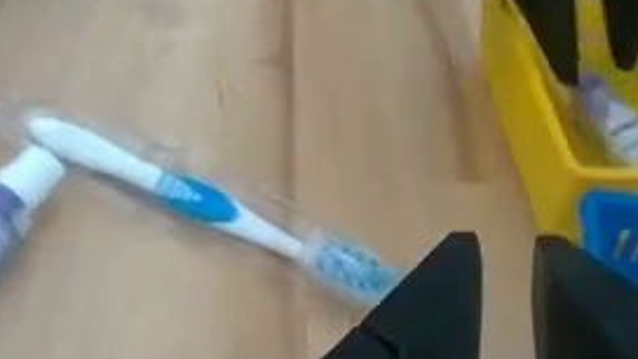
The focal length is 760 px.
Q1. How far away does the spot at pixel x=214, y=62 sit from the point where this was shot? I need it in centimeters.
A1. Looks like 35.8 centimeters.

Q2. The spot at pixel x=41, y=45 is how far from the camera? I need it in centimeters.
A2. Approximately 35.4 centimeters.

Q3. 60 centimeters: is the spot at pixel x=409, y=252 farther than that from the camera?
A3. nope

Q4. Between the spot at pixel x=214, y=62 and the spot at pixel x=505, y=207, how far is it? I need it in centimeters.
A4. About 14.8 centimeters, straight-line.

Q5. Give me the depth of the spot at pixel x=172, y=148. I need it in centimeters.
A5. Roughly 31.8 centimeters from the viewpoint.

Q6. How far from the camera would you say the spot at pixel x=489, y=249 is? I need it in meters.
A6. Maybe 0.296 meters.

